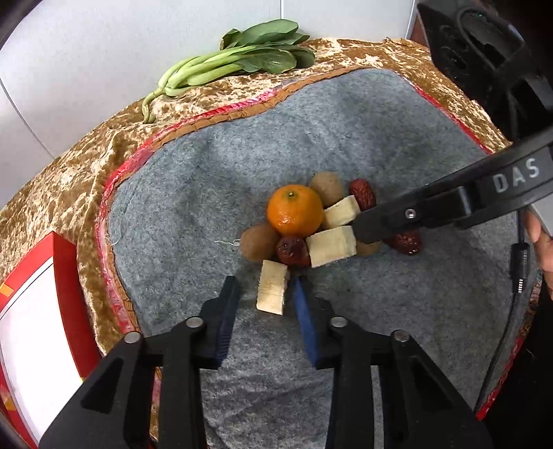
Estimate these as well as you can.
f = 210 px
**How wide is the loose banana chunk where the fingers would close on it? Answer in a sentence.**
To fit around the loose banana chunk, the fingers should spread 0.014 meters.

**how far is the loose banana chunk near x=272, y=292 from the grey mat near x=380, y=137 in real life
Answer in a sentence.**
The actual distance between the grey mat and the loose banana chunk is close to 0.163 meters.

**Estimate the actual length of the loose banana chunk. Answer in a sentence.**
Measured end to end, the loose banana chunk is approximately 0.028 meters.

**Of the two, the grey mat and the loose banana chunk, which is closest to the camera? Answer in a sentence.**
Between the grey mat and the loose banana chunk, the one closer to the camera is the loose banana chunk.

